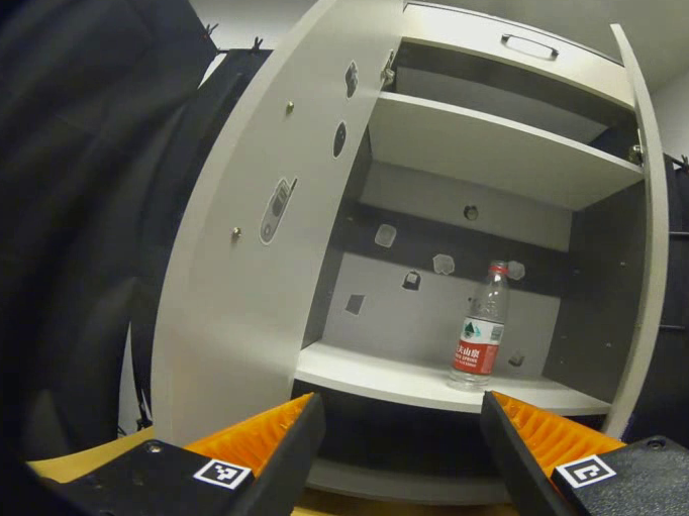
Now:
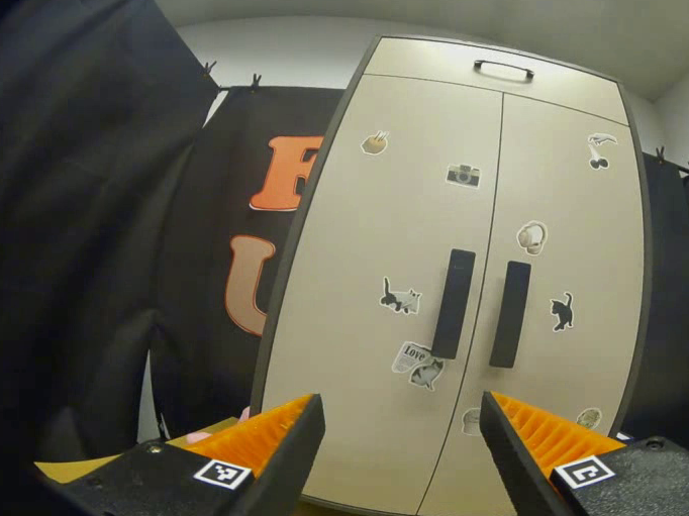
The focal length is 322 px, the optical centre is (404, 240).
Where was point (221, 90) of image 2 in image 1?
[220, 52]
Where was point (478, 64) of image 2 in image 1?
[505, 37]
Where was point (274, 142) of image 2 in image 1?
hidden
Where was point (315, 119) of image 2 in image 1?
hidden
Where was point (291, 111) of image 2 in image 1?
hidden
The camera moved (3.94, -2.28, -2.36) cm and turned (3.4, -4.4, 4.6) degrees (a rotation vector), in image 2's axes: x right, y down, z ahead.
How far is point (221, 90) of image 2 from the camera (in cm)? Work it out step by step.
In image 1: (220, 52)
Lens distortion: too large to triangulate
Estimated depth: about 104.0 cm
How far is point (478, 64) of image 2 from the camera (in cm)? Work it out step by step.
In image 1: (505, 37)
Lens distortion: too large to triangulate
Estimated depth: about 49.6 cm
